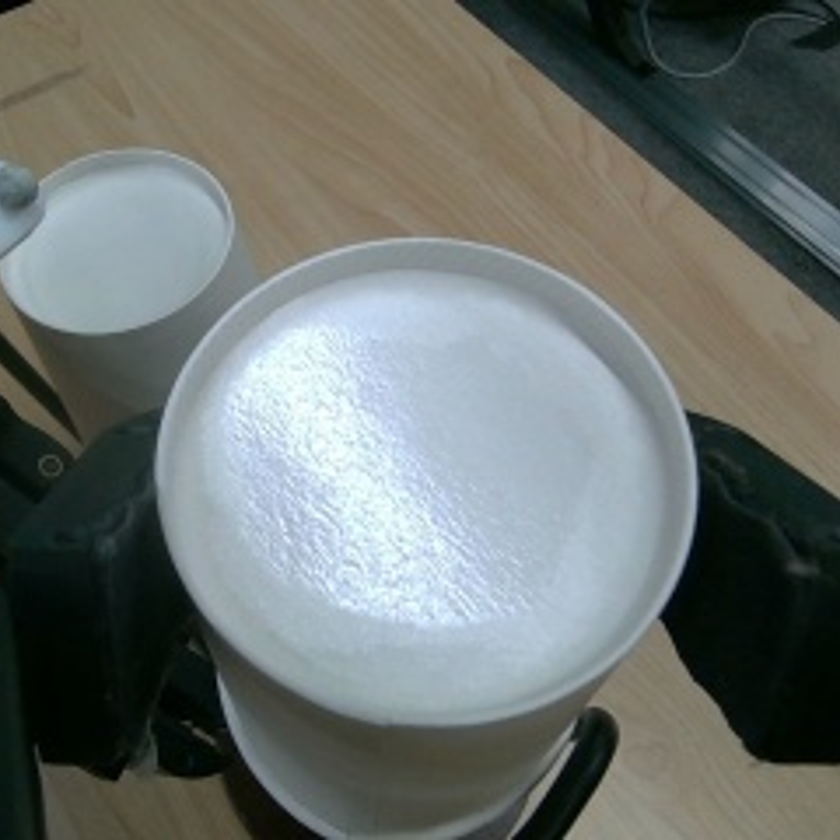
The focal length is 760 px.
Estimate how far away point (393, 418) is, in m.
0.083
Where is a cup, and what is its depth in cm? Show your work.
Location: (127, 271)
Edge pixels: (25, 330), (235, 225)
Size in pixels = sqrt((235 - 25)^2 + (330 - 225)^2) = 235 px
Real size: about 5.2 cm
Depth = focal length * real size / size in pixels = 760 * 5.2 / 235 = 16.8 cm
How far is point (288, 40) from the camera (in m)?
0.426
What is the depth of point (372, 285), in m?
0.092
